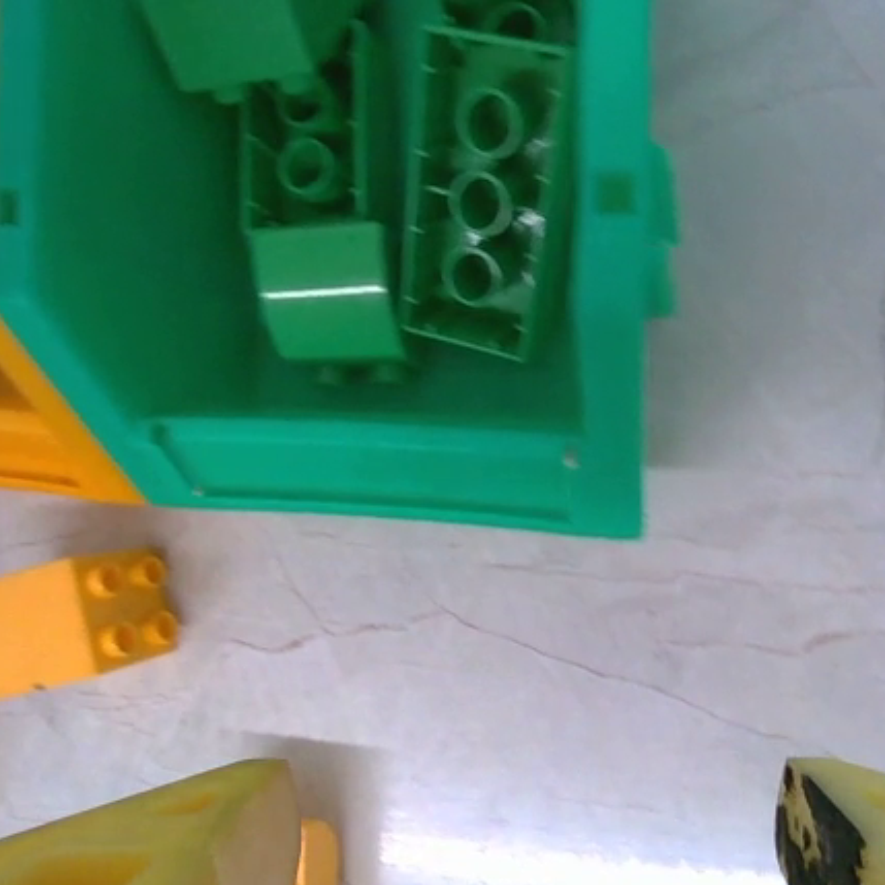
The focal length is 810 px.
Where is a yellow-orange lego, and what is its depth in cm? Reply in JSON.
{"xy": [71, 619], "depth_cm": 20.6}
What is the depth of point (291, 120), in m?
0.191
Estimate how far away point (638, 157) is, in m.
0.121
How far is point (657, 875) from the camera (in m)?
0.201
